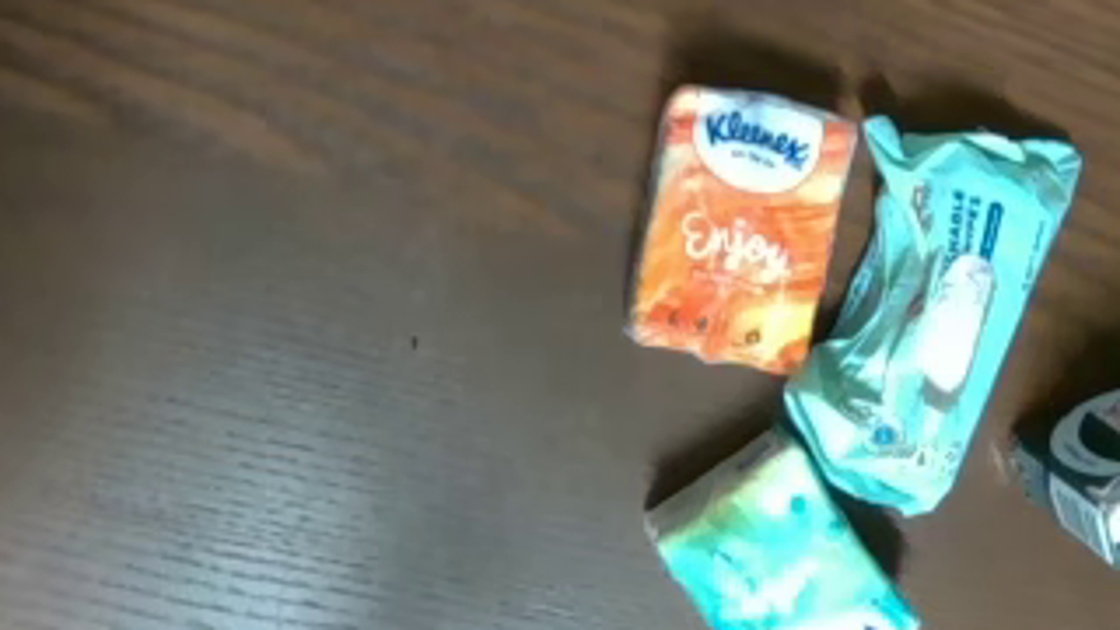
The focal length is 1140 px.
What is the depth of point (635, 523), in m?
0.36
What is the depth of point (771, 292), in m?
0.32
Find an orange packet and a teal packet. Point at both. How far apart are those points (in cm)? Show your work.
Orange packet: pixel (757, 152), depth: about 31.3 cm
Teal packet: pixel (890, 390), depth: about 32.8 cm
Offset across the image: about 7.6 cm
Depth offset = 32.8 - 31.3 = 1.5 cm
Distance = sqrt(offset across the image^2 + depth offset^2) = sqrt(7.6^2 + 1.5^2) = 7.7 cm
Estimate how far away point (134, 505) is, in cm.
32.7
